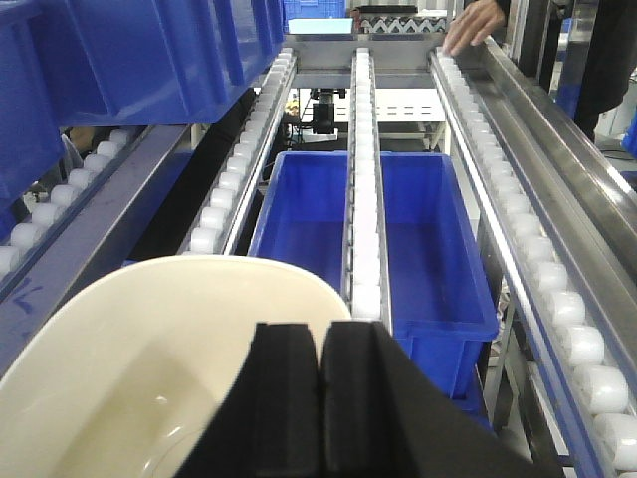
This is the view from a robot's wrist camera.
Q1. Quick one: the point at (518,129) or the point at (177,379), which is farther out from the camera?
A1. The point at (518,129)

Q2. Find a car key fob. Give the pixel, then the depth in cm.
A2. Can't see any car key fob

Q3. What is the distance between the camera and the point at (423,442)?
A3. Around 7.2 centimeters

Q4. Locate any roller lanes and estimate the distance from the camera (cm).
A4. (360,178), 53.0 centimeters

